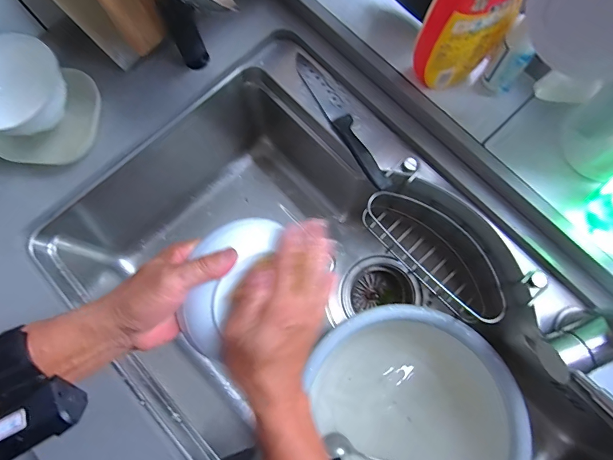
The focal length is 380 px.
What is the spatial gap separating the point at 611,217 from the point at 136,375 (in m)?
0.56

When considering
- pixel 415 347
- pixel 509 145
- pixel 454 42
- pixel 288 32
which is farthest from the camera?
pixel 415 347

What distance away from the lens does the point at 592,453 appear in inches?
20.84

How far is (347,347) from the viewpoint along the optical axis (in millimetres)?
612

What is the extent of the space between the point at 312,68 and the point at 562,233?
383mm

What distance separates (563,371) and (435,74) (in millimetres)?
339

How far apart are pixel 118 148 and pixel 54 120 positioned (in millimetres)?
83

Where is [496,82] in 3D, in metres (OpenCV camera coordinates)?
(0.230, -0.179, 0.455)

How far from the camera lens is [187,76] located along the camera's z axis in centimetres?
51.5

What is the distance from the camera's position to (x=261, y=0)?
603 mm

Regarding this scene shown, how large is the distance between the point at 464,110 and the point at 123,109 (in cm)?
44.2

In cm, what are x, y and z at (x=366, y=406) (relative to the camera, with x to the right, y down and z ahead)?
(9.6, 28.5, 60.0)

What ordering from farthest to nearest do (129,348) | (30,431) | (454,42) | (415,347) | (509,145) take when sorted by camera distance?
(415,347) → (509,145) → (454,42) → (129,348) → (30,431)

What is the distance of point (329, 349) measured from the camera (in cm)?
52.5

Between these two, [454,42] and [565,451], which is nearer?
[454,42]

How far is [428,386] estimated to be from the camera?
0.59 meters

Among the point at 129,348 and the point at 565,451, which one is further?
the point at 565,451

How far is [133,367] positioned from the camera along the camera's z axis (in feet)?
1.50

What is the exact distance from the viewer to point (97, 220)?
54.8 cm

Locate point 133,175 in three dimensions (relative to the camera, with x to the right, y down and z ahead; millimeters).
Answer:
(-244, -77, 536)

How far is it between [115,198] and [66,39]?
221 mm

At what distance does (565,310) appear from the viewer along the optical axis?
0.44 m
